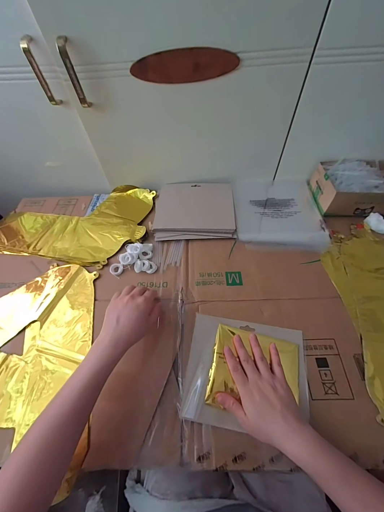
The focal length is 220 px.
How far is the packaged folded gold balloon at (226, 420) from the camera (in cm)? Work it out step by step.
Opposite edges: (182, 384), (307, 384)
Physical size ≈ 20.9 cm
Size in pixels = 307 − 182 = 125 px
Depth = focal length × physical size / size in pixels = 220 × 20.9 / 125 = 36.8 cm
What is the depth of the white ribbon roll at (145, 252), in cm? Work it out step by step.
Opposite edges: (145, 243), (145, 259)
Physical size ≈ 3.7 cm
Size in pixels = 259 − 243 = 16 px
Depth = focal length × physical size / size in pixels = 220 × 3.7 / 16 = 50.9 cm
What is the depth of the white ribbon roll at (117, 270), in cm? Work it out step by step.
Opposite edges: (109, 269), (123, 269)
Physical size ≈ 3.1 cm
Size in pixels = 123 − 109 = 14 px
Depth = focal length × physical size / size in pixels = 220 × 3.1 / 14 = 48.7 cm
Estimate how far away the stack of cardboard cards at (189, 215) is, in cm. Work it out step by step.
Opposite edges: (154, 214), (235, 214)
Physical size ≈ 20.4 cm
Size in pixels = 235 − 154 = 81 px
Depth = focal length × physical size / size in pixels = 220 × 20.4 / 81 = 55.4 cm
